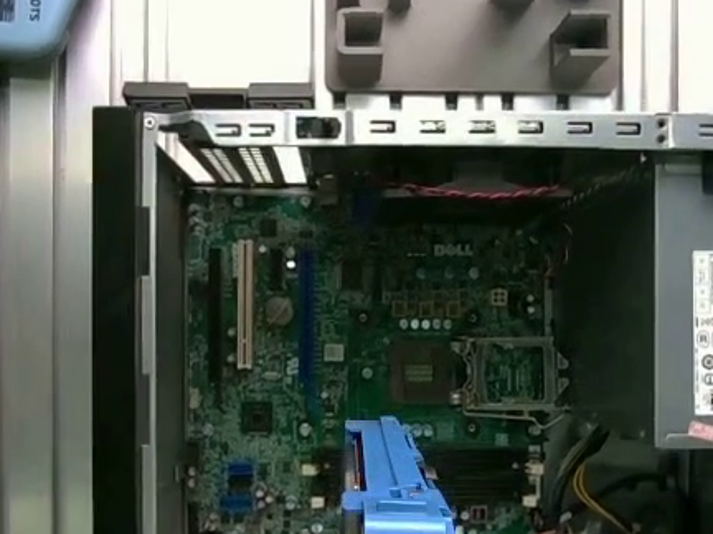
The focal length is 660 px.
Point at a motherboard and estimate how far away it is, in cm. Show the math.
Position in the image: (358, 305)
Edges: (188, 368), (565, 368)
Apparent size = 565 - 188 = 377 px
Physical size ≈ 25.1 cm
Depth = focal length · physical size / apparent size = 660 · 25.1 / 377 = 43.9 cm
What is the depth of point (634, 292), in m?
0.327
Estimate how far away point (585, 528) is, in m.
0.454
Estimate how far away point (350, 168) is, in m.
0.327
